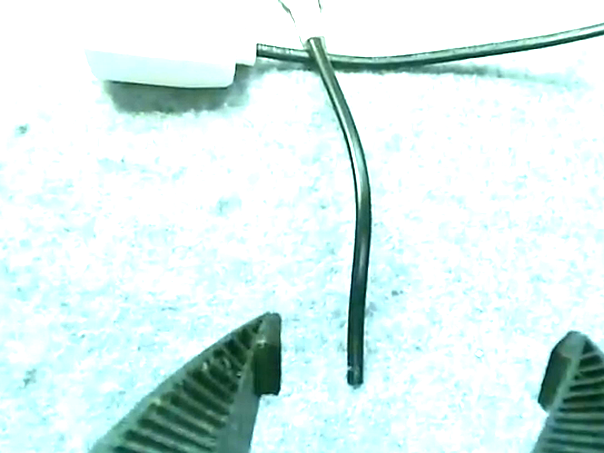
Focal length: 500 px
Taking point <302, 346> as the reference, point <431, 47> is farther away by 3.4 centimeters.
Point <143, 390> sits 15.5 centimeters from the camera.
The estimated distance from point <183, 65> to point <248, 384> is 11.1 centimeters.
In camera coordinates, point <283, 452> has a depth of 15.2 centimeters.
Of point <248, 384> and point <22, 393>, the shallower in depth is point <248, 384>.
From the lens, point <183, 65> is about 17.0 centimeters away.
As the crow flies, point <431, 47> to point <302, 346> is 12.4 centimeters.
